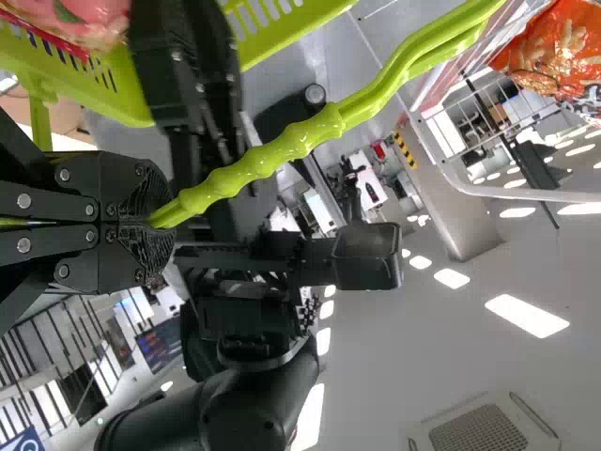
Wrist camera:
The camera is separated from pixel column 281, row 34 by 0.319 metres.
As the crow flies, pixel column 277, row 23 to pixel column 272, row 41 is 0.015 metres.
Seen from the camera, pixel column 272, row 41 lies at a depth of 0.322 metres.
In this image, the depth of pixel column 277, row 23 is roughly 0.319 metres.
